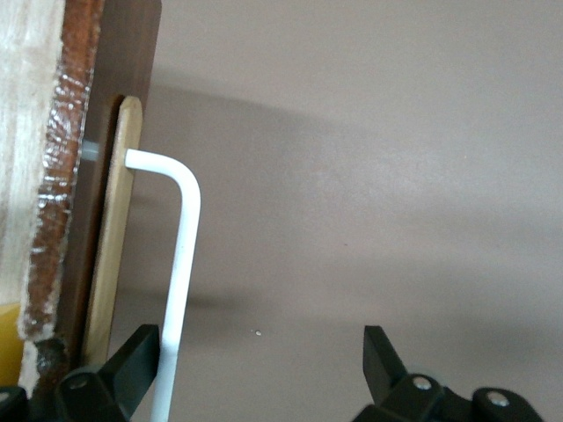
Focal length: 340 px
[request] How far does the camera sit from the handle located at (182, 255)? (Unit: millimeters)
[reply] 128 millimeters
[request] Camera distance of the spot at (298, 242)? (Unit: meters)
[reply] 0.29 meters
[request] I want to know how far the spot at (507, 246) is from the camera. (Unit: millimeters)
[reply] 321 millimeters
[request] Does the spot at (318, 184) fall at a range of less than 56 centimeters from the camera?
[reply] Yes
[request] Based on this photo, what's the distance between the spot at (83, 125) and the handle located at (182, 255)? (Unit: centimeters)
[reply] 5 centimeters
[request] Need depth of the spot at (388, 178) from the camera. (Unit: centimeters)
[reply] 30 centimeters
